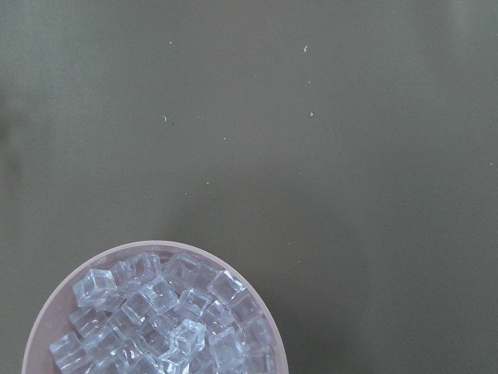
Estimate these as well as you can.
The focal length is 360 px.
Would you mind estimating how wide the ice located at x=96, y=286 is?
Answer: About 3.5 centimeters, judging by the image.
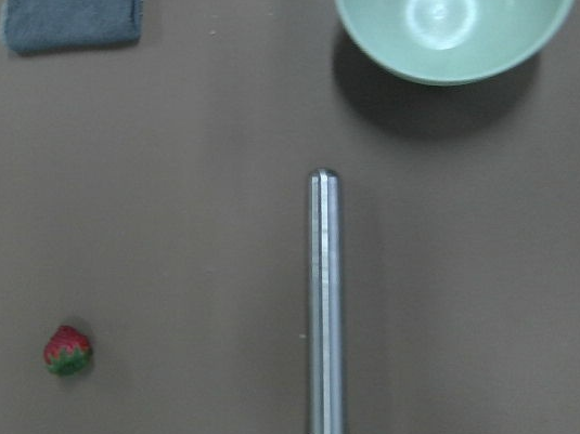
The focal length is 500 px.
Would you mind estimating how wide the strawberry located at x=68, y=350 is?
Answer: About 3.2 centimeters, judging by the image.
